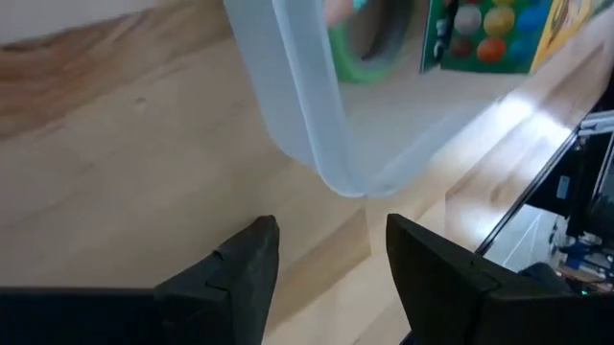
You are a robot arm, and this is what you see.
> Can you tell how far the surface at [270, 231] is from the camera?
8.8 cm
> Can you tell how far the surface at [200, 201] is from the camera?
8.8 cm
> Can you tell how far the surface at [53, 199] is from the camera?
6.6 cm
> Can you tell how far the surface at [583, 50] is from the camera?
30.0 cm
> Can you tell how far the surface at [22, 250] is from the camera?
6.6 cm
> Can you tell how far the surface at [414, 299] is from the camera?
8.3 cm
